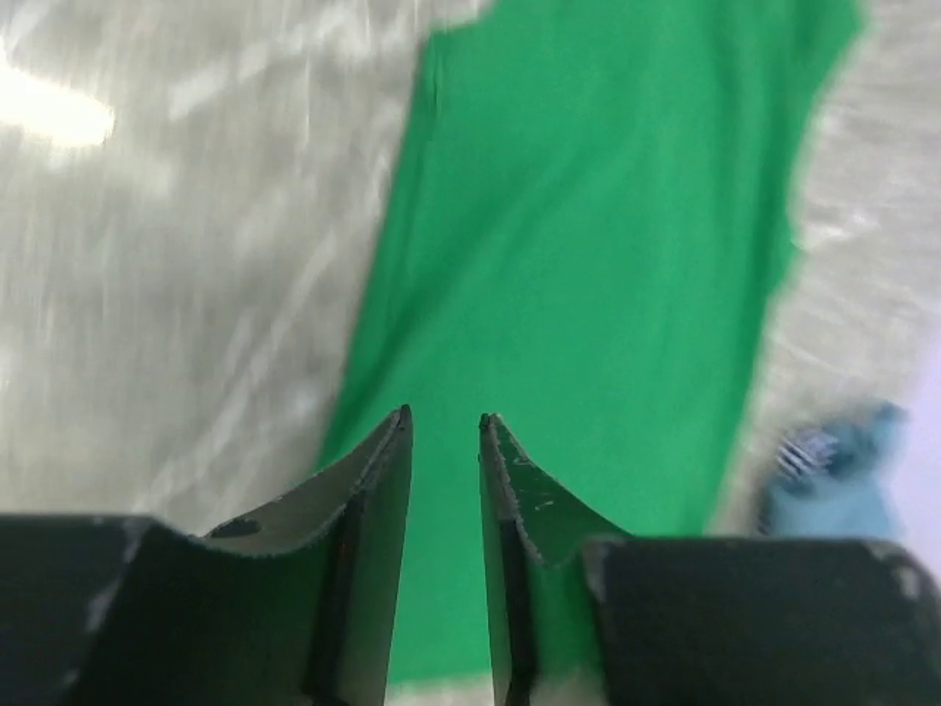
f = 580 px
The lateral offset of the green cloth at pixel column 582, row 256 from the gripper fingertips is 0.069 m to the right.
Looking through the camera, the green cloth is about 0.326 m away.
